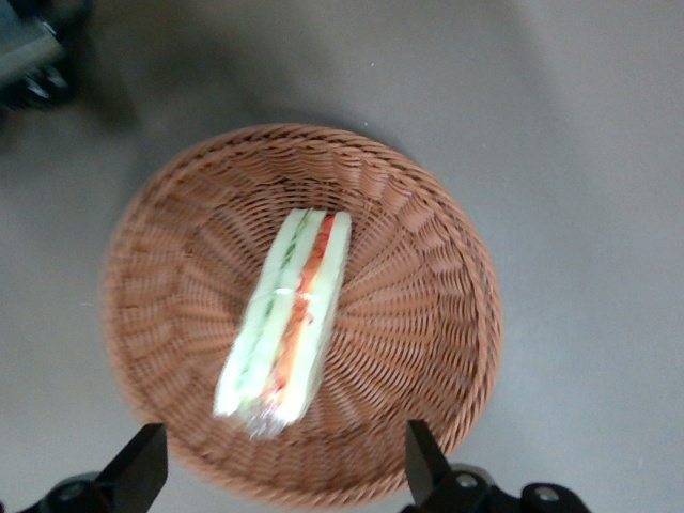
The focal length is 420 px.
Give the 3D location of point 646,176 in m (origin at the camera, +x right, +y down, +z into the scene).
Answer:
(0.223, -0.063, 0.305)

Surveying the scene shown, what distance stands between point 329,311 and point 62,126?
10.37 inches

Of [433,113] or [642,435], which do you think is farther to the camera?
[642,435]

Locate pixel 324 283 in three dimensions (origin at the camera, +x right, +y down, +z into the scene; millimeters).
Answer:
(-13, 14, 271)

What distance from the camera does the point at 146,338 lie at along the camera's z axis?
12.96 inches

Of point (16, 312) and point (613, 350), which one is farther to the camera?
point (16, 312)

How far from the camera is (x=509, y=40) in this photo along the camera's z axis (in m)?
0.29

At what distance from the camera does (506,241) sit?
0.32 metres

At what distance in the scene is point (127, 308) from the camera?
31.3cm

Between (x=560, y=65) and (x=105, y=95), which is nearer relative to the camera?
(x=560, y=65)

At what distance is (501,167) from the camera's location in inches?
12.25

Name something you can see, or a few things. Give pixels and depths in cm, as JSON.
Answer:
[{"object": "basket", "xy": [428, 268], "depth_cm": 31.8}, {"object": "sandwich", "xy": [288, 316], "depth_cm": 25.4}]

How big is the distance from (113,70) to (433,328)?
1.051 ft

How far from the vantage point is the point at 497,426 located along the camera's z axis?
14.06 inches

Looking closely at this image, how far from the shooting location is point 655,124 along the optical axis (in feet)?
0.97

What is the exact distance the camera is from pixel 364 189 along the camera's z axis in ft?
0.99

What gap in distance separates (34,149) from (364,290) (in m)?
0.29

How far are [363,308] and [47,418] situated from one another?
1.069ft
